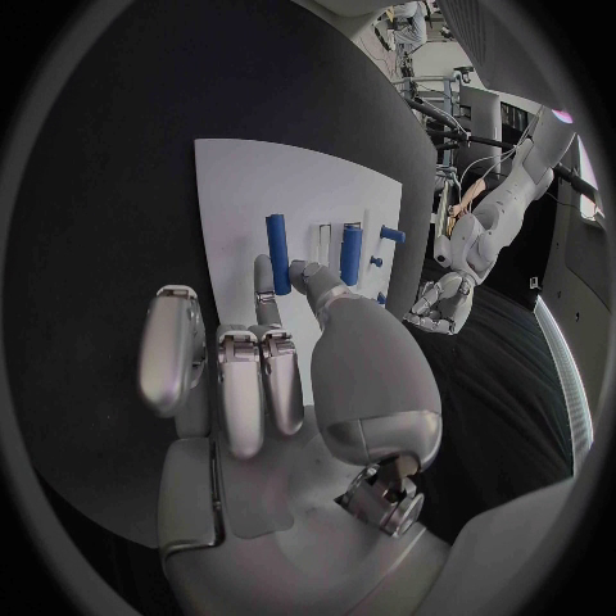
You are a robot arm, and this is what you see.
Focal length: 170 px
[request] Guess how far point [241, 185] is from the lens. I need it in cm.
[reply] 12.3
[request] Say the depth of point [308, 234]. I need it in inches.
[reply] 7.3
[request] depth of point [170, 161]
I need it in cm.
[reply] 8.3
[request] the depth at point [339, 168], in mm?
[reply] 184
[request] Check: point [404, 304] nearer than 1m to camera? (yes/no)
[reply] yes
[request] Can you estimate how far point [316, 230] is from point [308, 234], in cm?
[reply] 1.2
